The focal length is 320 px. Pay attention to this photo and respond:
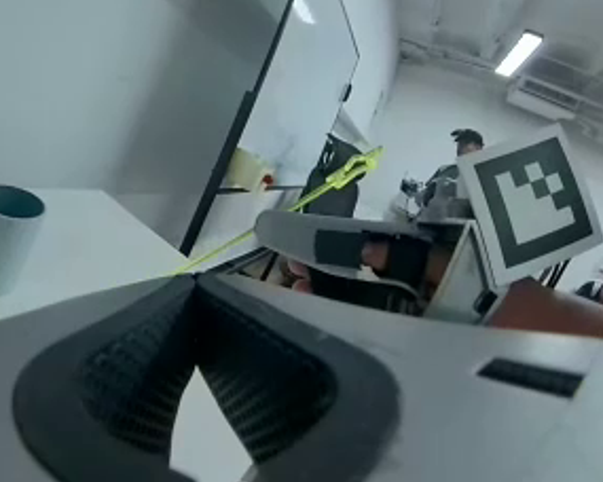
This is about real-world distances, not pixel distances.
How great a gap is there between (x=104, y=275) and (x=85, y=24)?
2.003ft

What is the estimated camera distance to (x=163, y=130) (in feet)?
3.280

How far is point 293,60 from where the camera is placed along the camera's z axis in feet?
3.136

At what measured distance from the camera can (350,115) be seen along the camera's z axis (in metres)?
2.981

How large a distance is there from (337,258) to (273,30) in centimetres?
129.0

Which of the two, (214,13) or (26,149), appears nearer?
(26,149)

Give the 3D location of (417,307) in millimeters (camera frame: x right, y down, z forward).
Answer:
(60, 36, 181)

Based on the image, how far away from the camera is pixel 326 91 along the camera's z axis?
146.6 cm

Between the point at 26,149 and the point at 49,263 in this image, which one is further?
the point at 26,149

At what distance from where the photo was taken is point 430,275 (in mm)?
183

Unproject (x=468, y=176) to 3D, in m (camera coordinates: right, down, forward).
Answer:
(0.083, -0.027, 0.160)

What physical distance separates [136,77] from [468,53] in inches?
196.13

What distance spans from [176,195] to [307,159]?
0.722 meters

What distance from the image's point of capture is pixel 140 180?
1.035 metres

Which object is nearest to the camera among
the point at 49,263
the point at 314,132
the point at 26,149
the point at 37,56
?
the point at 49,263

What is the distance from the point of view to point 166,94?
0.909m

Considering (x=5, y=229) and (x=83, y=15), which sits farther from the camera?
(x=83, y=15)

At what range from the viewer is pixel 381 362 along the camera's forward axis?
71 millimetres

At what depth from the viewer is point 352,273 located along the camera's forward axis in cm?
19.1

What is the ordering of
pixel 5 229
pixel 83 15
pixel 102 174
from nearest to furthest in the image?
1. pixel 5 229
2. pixel 83 15
3. pixel 102 174

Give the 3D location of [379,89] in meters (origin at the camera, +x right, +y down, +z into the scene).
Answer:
(1.102, -1.849, 3.956)

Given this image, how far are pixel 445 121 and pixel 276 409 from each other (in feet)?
17.525

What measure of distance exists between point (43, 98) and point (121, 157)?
0.362 meters
